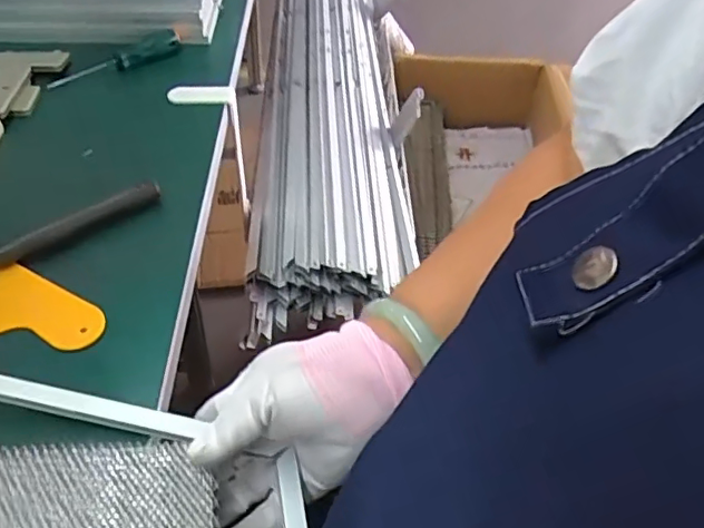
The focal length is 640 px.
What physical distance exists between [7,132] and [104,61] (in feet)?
0.403

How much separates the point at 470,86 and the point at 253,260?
63.0cm

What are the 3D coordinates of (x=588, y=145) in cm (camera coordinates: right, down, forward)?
(10.7, -5.4, 30.6)

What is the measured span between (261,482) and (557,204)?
0.236m

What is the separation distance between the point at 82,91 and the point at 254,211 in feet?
0.680

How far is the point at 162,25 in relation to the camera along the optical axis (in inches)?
24.65

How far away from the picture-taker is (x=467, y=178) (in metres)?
0.997

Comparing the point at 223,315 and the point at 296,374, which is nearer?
the point at 296,374

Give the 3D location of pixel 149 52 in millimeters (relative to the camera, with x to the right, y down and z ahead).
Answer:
(-200, -208, 623)

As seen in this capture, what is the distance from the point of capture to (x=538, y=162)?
0.384 metres

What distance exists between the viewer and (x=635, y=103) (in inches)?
11.04

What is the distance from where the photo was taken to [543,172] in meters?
0.376

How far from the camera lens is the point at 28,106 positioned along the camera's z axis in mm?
566

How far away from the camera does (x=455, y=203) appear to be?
38.24 inches

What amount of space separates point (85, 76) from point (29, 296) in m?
0.282

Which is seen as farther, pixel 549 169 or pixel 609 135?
pixel 549 169

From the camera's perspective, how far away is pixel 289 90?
82.7 centimetres

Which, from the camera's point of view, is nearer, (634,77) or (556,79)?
(634,77)

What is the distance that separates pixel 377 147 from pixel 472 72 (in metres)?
0.420

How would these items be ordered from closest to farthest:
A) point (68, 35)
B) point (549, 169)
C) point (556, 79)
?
1. point (549, 169)
2. point (68, 35)
3. point (556, 79)

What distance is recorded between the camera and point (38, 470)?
1.051 ft

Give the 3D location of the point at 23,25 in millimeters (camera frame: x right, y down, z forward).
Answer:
(-336, -245, 635)

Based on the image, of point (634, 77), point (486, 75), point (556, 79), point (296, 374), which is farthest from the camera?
point (486, 75)
